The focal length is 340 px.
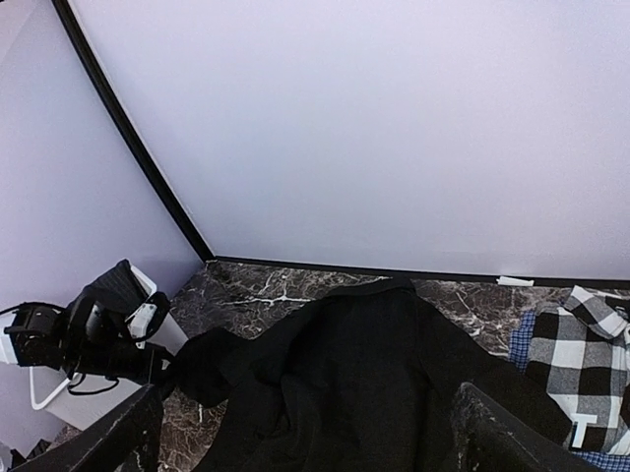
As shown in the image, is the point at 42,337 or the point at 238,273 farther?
the point at 238,273

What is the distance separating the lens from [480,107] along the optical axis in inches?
14.58

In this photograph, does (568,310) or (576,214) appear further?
(576,214)

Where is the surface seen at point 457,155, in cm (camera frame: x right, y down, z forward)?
(21.2, -11.4, 43.2)

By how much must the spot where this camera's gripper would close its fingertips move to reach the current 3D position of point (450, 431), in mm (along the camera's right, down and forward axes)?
(173, 182, 240)

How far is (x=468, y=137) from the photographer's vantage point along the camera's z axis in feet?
1.33

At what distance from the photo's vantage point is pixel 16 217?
567 mm

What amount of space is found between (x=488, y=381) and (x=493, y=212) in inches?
10.09

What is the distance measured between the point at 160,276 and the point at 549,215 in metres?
0.92

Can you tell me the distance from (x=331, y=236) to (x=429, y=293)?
0.23m

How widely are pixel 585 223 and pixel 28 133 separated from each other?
1.10 m

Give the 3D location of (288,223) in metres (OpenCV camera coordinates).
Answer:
(-0.036, -0.028, 0.713)

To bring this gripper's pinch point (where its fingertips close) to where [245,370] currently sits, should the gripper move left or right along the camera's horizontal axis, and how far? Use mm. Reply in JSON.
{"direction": "left", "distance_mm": 92}

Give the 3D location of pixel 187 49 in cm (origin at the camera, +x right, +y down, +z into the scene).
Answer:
(-21.8, -34.5, 53.1)

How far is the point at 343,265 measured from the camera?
0.71 m

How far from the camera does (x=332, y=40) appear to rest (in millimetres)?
410

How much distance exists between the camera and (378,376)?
438 millimetres

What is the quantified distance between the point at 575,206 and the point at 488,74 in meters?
0.23

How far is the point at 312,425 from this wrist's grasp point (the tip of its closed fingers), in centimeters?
37.8

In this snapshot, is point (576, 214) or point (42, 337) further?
point (576, 214)

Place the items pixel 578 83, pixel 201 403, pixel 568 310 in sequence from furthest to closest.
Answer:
pixel 201 403 > pixel 568 310 > pixel 578 83

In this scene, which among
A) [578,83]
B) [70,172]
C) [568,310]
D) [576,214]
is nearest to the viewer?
[578,83]

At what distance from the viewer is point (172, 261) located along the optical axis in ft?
3.02

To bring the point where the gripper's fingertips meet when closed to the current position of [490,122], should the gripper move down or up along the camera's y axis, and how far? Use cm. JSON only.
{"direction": "up", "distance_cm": 20.0}

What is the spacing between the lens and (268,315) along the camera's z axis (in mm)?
656

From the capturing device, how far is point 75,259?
69.0cm

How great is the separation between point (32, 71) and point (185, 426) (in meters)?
0.86
